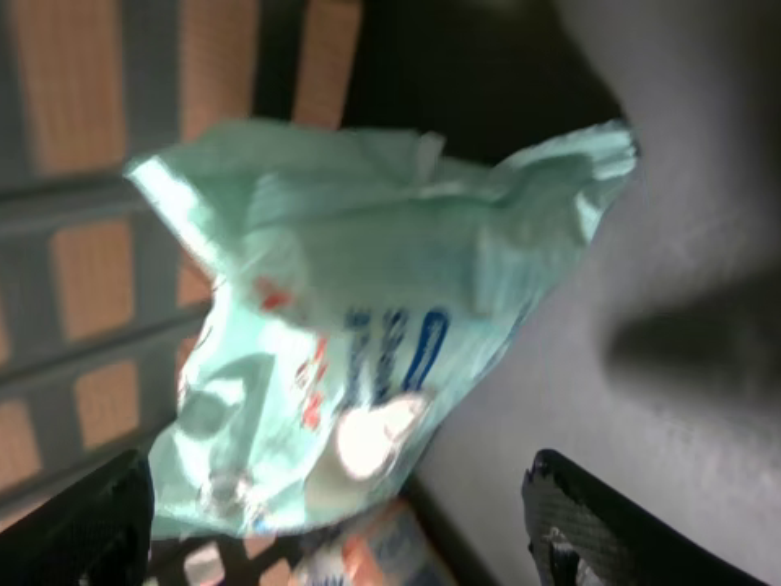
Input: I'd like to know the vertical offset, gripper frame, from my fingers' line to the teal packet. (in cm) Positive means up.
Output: +4.4
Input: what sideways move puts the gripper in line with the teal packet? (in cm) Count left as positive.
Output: -0.8
